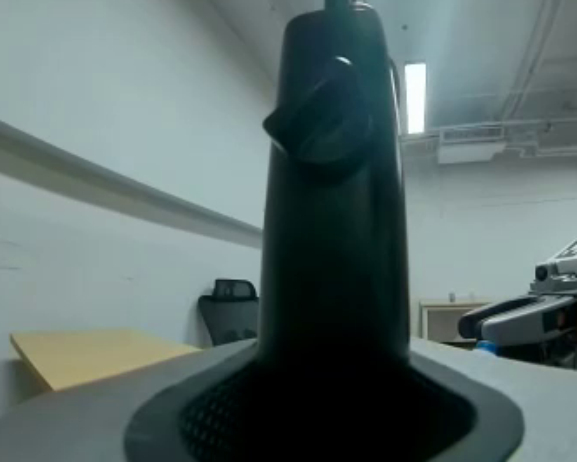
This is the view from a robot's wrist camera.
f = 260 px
Is the spot at 459,198 or is the spot at 77,150 the farther one from the camera?
[A] the spot at 77,150
[B] the spot at 459,198
B
i need the depth for the spot at 437,63
[A] 2.43 meters
[B] 1.16 meters
[C] 5.08 meters
A
The spot at 457,51 is how far from the camera?
[A] 0.70 meters
[B] 3.86 meters
[C] 1.24 meters
[D] 2.19 meters
D
